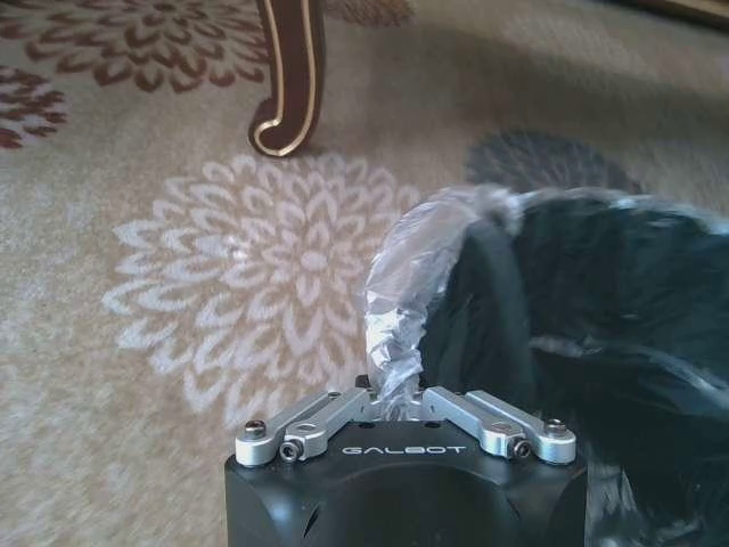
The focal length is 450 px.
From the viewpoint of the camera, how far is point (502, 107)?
91.6 cm

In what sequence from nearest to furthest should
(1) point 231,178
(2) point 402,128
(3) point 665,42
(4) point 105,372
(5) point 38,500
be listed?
(5) point 38,500, (4) point 105,372, (1) point 231,178, (2) point 402,128, (3) point 665,42

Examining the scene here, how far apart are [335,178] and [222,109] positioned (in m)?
0.222

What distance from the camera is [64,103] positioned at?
642 mm

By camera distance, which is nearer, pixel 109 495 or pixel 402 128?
pixel 109 495

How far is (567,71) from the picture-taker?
110.6 cm

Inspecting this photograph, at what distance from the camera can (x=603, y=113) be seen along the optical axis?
3.280 feet

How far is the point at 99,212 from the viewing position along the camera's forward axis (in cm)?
53.5

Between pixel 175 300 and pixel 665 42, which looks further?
pixel 665 42

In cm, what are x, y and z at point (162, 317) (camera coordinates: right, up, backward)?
(-21.4, -3.9, -46.9)

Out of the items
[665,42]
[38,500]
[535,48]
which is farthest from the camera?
[665,42]

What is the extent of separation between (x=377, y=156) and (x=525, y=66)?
59.1 cm

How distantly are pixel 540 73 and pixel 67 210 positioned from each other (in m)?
1.020

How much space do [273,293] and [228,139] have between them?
0.946 feet

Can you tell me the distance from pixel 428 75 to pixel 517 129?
0.721 ft

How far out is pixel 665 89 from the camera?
1166mm

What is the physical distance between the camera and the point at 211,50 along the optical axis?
0.813 m

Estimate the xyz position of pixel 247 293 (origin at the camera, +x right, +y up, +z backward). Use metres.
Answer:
(-0.135, -0.015, -0.511)

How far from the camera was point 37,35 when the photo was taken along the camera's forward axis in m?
0.725

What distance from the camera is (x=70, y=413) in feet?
1.291

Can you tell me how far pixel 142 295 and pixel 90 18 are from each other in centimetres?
62.4

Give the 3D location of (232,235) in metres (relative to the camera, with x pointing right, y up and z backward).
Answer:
(-0.166, 0.056, -0.558)
